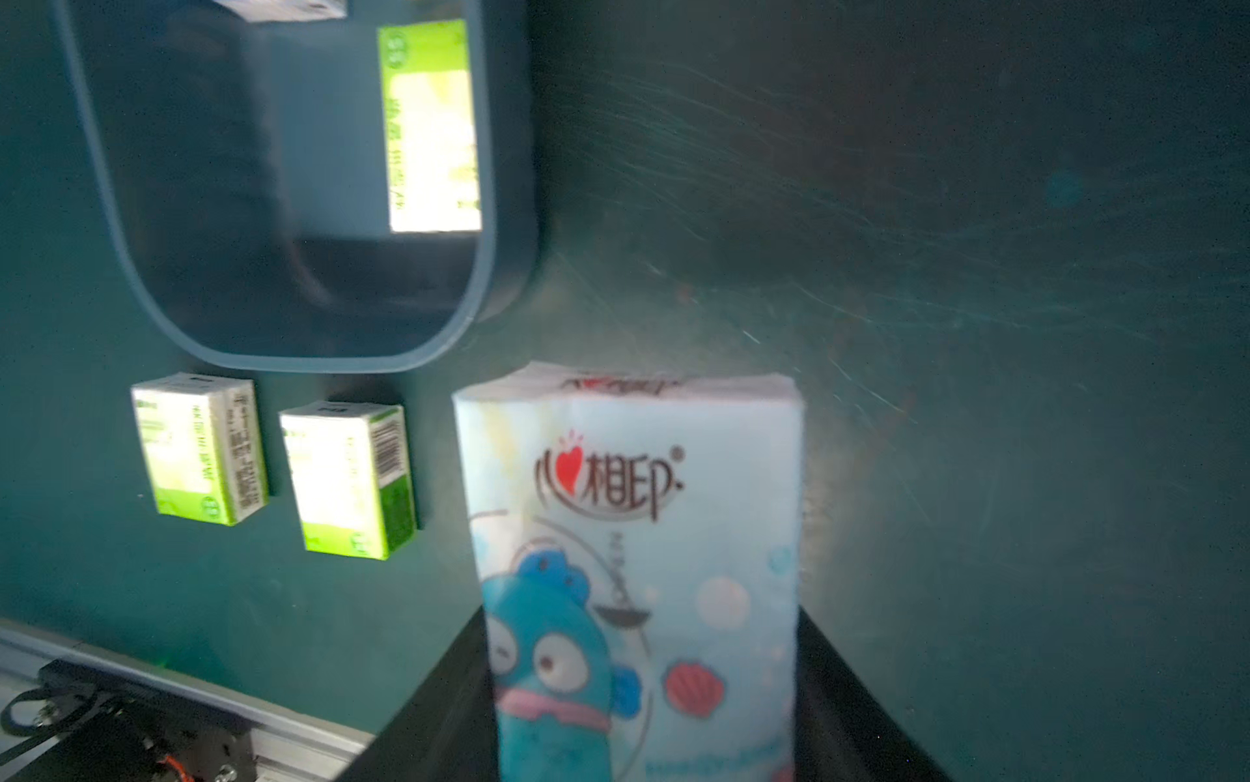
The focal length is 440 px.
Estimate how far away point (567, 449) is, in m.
0.063
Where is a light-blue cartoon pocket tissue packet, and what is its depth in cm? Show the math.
Pixel: (635, 481)
Endpoints: (478, 572), (797, 572)
Size in the image = 797 - 478 = 319 px
Real size: about 4.8 cm
Depth = focal length * real size / size in the image = 440 * 4.8 / 319 = 6.6 cm
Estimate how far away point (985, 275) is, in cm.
17.1
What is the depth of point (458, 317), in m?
0.148
